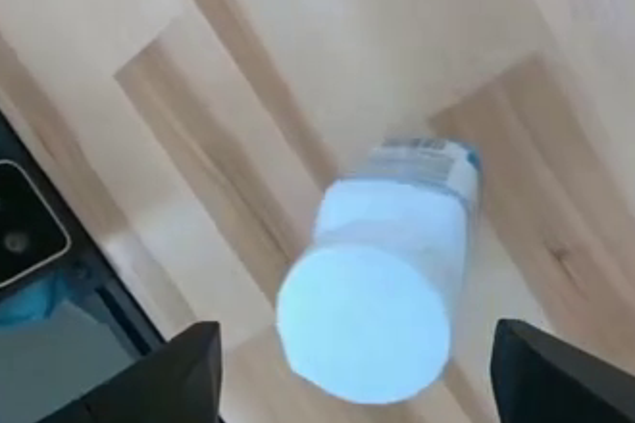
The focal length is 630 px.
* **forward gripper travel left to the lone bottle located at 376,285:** 2.3 cm
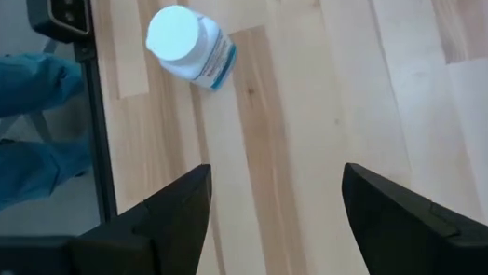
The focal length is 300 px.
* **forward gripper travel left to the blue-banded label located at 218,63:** 15.7 cm
